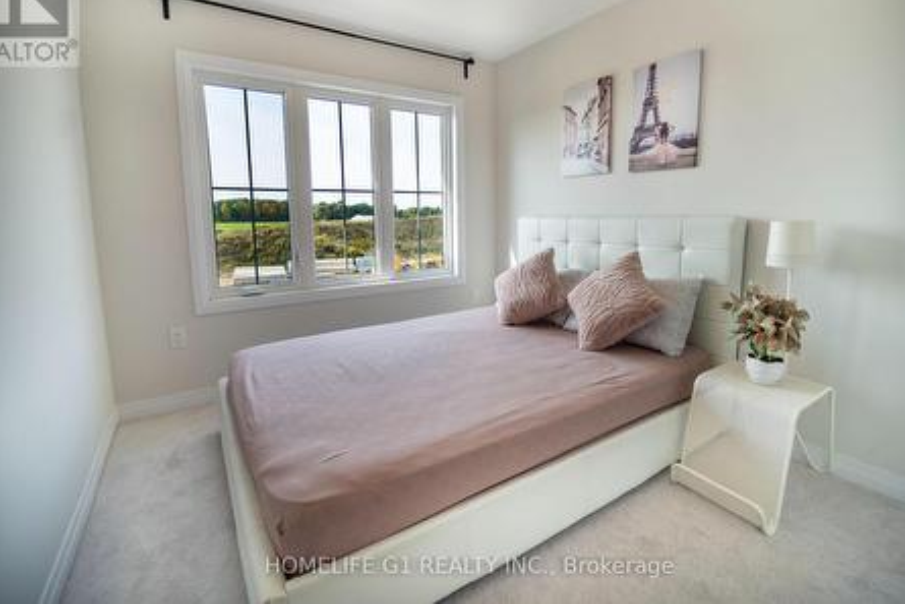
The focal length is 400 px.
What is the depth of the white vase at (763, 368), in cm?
177.1
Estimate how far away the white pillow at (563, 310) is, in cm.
265.0
